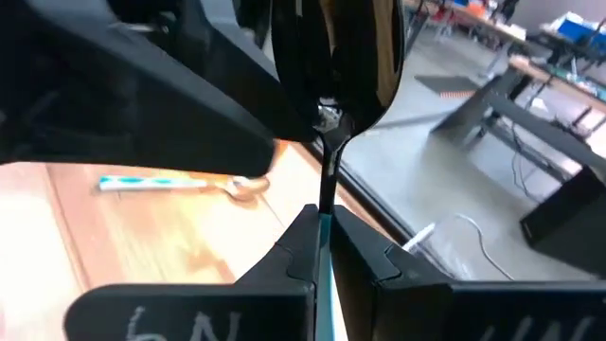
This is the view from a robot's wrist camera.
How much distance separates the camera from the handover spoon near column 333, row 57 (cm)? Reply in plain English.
The z-distance from the camera to the handover spoon near column 333, row 57 is 8.3 cm.
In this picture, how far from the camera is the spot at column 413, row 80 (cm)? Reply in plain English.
The camera sees the spot at column 413, row 80 at a depth of 384.6 cm.
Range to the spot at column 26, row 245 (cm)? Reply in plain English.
The distance between the lens and the spot at column 26, row 245 is 28.4 cm.
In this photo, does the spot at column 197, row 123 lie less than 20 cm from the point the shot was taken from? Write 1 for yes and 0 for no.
1
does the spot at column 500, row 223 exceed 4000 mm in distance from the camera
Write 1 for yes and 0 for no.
0
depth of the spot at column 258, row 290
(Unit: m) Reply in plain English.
In this image, the depth of the spot at column 258, row 290 is roughly 0.034 m.
